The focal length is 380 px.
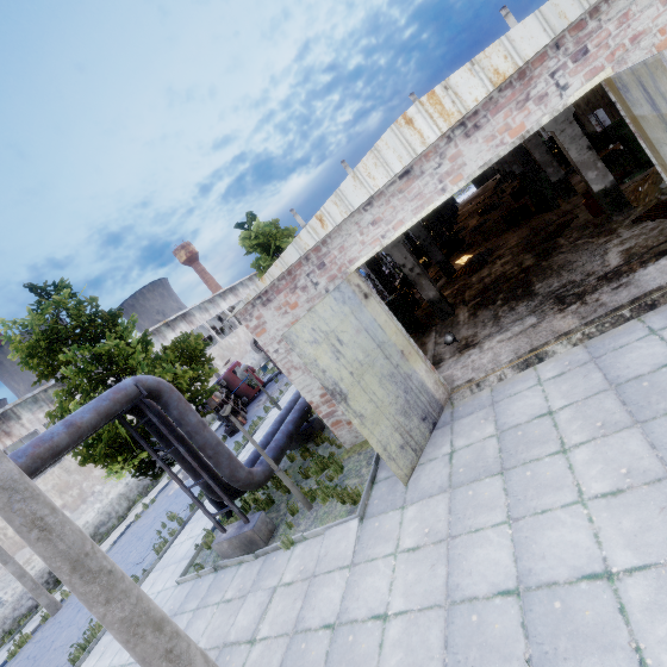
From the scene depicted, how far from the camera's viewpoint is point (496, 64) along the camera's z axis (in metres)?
6.48

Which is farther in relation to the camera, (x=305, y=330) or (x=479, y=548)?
(x=305, y=330)

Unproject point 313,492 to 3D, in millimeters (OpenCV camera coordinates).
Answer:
(-528, 4078, 9935)

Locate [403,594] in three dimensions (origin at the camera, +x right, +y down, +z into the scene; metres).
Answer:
(1.01, 3.82, 5.74)

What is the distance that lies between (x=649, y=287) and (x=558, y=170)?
11212mm

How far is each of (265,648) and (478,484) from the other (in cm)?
463

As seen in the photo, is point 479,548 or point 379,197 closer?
point 479,548

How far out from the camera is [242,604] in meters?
8.21

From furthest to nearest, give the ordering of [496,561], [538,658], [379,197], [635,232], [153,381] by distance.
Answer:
[635,232] > [153,381] > [379,197] > [496,561] > [538,658]

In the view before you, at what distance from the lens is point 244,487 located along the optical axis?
33.5ft

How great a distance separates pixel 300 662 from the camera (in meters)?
5.95

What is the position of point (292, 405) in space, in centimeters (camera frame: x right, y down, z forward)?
(-161, 275, 1472)

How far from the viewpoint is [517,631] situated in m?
4.36

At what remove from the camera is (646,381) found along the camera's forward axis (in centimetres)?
603

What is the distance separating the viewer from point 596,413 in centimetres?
615

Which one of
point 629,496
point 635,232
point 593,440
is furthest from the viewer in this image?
point 635,232

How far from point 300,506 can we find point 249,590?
7.18 ft

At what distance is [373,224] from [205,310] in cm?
3543

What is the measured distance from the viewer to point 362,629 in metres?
5.71

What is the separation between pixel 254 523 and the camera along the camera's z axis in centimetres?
961

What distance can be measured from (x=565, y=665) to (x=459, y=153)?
24.9ft

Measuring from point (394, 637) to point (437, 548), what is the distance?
1335 mm
